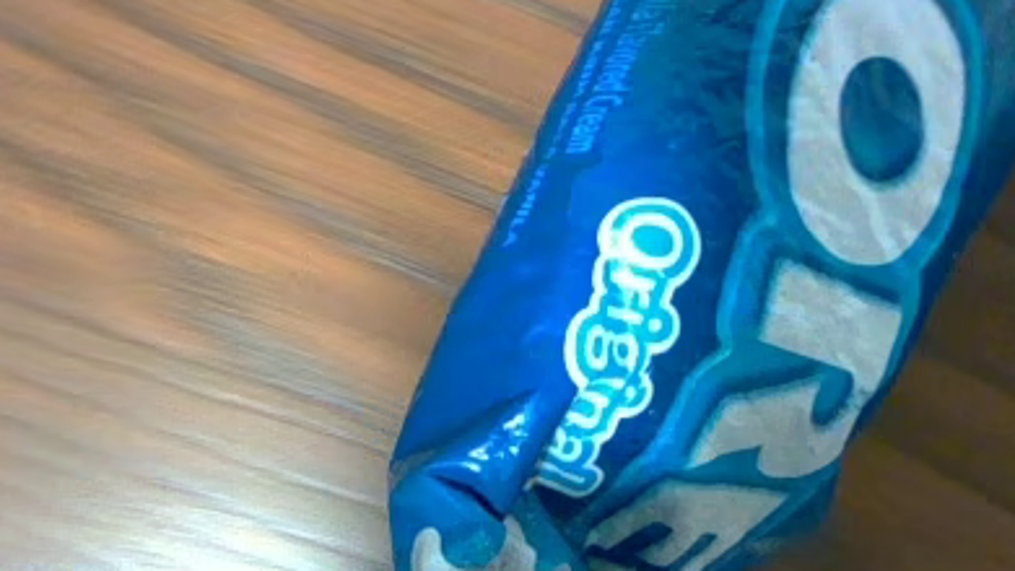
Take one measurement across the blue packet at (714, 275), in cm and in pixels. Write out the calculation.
Actual size: about 4.1 cm
Opposite edges: (528, 159), (889, 385)
Size in the image = sqrt((889 - 528)^2 + (385 - 159)^2) = 426 px
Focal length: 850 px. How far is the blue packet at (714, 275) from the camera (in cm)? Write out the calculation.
Depth = focal length * actual size / size in the image = 850 * 4.1 / 426 = 8.2 cm
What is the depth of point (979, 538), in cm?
11.2
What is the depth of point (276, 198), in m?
0.117
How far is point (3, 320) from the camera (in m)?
0.117
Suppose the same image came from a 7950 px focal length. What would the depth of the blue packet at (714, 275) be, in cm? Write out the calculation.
Depth = focal length * actual size / size in the image = 7950 * 4.1 / 426 = 76.5 cm
